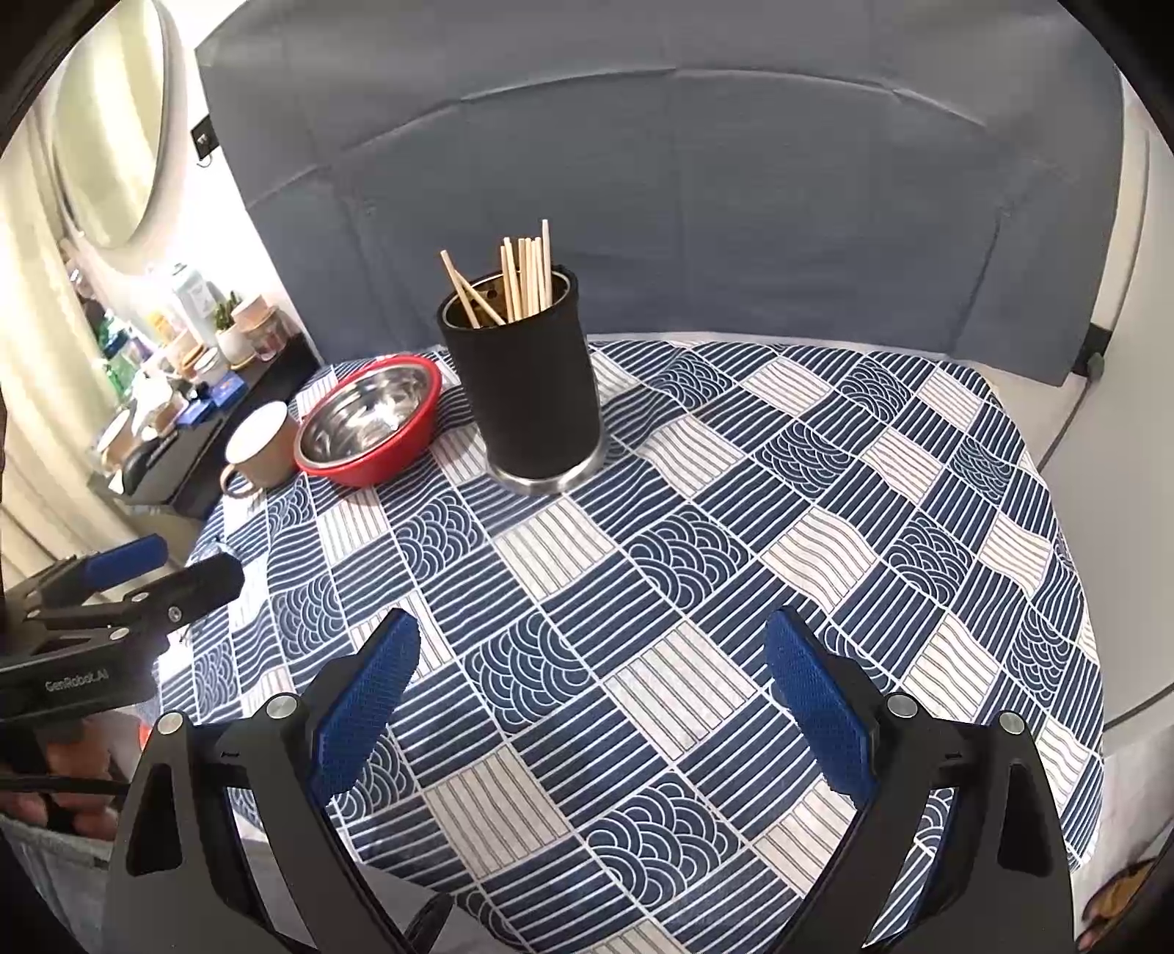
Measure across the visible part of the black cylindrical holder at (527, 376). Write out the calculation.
True span ≈ 9.9 cm
Edges: (469, 401), (592, 370)
Apparent span = √((592 − 469)² + (401 − 370)²) = 127 px
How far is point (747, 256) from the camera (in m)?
0.41
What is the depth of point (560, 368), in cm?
32.0
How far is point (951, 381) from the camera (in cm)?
39.8
